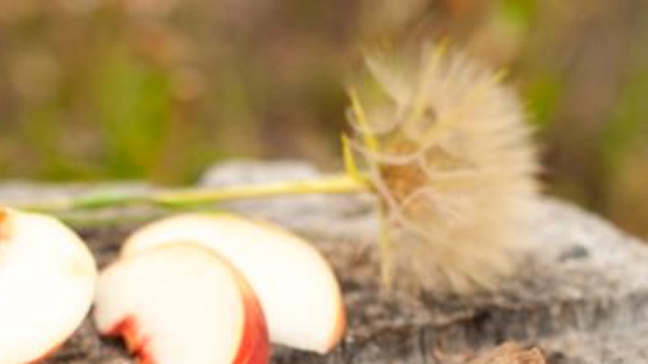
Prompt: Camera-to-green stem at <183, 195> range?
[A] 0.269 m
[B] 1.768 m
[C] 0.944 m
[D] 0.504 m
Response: [D] 0.504 m

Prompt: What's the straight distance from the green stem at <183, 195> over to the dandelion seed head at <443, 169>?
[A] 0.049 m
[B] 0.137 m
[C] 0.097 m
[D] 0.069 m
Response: [D] 0.069 m

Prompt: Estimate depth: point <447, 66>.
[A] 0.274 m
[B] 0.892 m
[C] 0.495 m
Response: [C] 0.495 m

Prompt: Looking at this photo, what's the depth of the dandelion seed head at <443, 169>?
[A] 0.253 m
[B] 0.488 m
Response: [B] 0.488 m

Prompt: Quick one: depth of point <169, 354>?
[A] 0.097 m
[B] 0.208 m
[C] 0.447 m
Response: [C] 0.447 m

